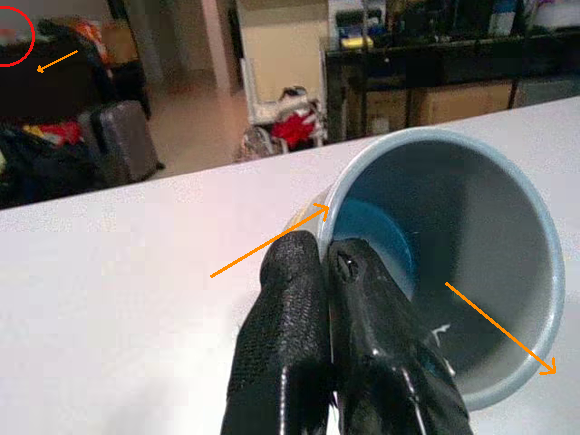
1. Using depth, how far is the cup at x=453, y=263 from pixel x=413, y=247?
0.9 inches
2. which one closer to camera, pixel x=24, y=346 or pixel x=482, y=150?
Pixel x=482, y=150
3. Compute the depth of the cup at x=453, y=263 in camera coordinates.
5.4 inches
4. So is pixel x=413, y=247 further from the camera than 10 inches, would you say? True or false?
False
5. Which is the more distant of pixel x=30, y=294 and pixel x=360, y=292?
Pixel x=30, y=294
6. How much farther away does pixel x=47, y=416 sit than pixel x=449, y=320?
4.4 inches
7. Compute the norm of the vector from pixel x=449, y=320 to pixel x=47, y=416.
10.3 inches
